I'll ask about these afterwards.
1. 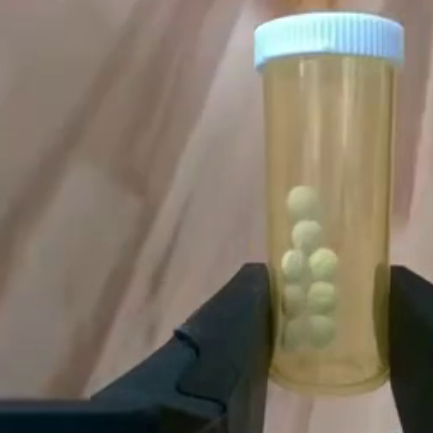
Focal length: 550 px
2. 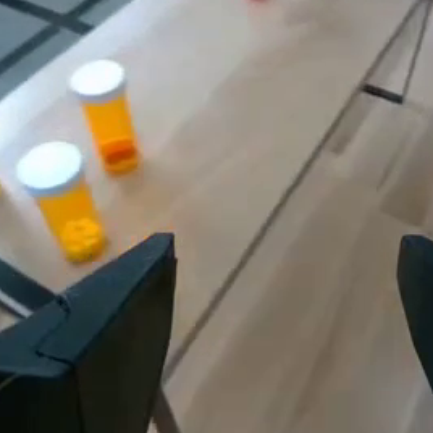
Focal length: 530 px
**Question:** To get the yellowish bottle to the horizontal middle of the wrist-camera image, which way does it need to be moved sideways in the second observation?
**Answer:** Right

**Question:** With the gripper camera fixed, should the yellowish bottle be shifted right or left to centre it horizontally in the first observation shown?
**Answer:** Left

